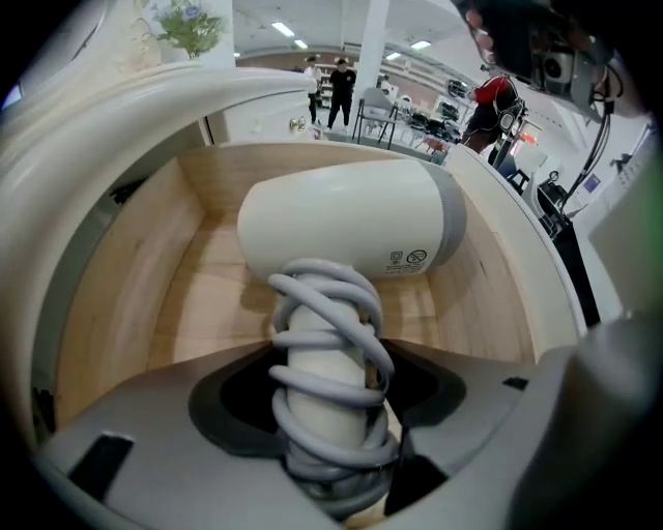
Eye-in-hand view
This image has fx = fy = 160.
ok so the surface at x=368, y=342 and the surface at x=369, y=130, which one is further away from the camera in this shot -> The surface at x=369, y=130.
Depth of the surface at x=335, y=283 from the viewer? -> 7.3 centimeters.
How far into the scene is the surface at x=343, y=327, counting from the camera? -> 6.0 centimeters.
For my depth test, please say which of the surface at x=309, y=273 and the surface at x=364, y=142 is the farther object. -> The surface at x=364, y=142.
